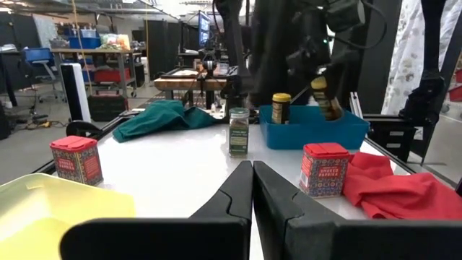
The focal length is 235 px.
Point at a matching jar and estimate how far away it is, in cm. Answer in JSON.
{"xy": [281, 108], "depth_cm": 58.8}
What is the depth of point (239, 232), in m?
0.034
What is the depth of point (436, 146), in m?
3.043
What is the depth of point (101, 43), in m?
4.181
